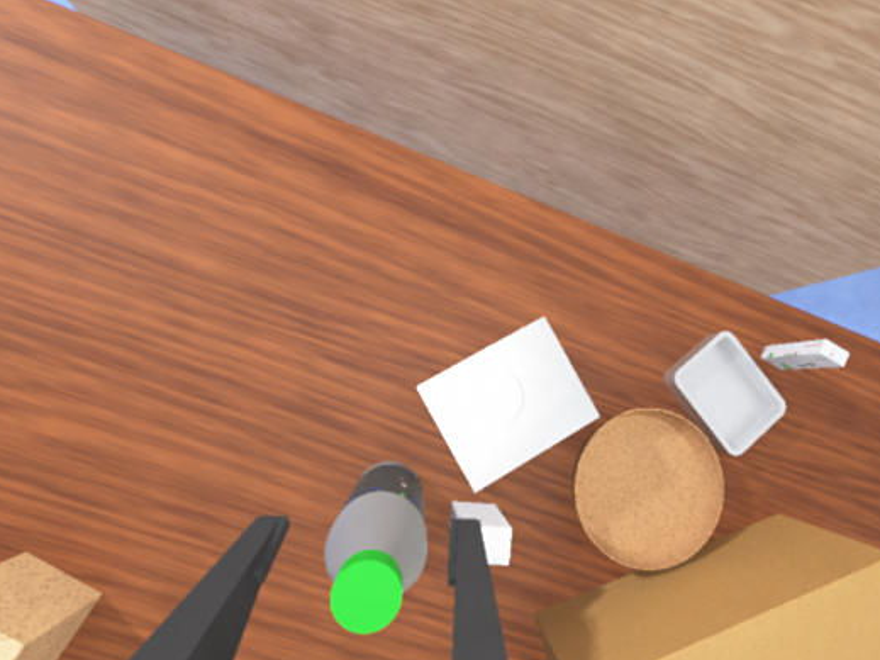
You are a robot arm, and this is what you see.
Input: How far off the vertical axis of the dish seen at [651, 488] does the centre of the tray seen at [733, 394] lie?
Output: 0.113 meters.
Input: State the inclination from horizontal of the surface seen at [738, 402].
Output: 0°.
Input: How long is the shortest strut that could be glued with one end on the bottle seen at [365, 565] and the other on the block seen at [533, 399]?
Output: 0.034 meters.
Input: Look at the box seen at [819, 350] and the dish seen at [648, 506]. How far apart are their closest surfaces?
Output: 0.103 meters.
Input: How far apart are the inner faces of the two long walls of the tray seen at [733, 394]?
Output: 0.063 meters.
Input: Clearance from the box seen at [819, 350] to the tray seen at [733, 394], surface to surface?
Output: 0.020 meters.
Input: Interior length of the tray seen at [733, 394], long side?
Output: 0.084 meters.
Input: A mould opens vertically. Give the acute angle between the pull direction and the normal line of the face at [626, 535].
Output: 0°.
